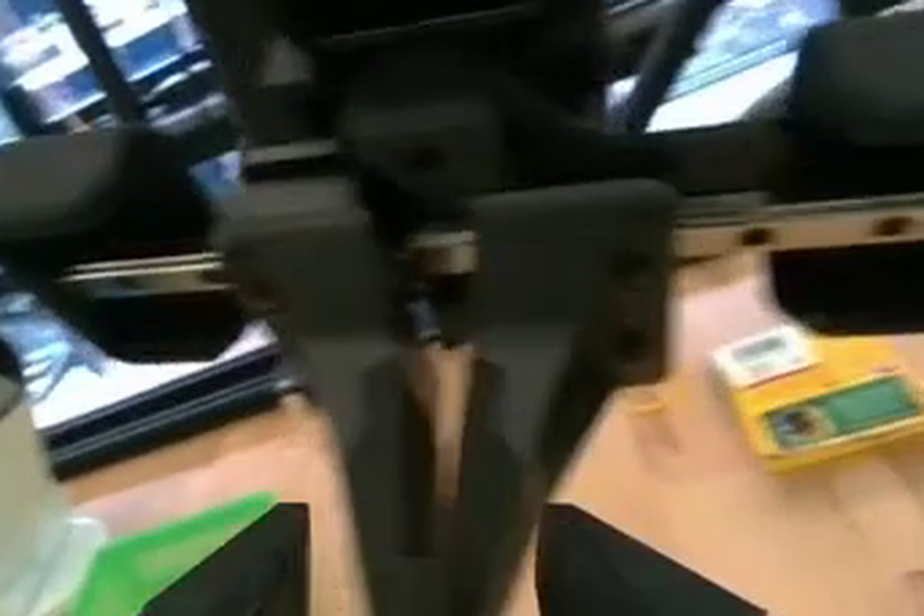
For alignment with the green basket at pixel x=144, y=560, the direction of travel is left.
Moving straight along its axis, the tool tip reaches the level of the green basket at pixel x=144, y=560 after 32.5 centimeters.
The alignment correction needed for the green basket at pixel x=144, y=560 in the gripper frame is 11.9 centimeters left and 19.7 centimeters down.
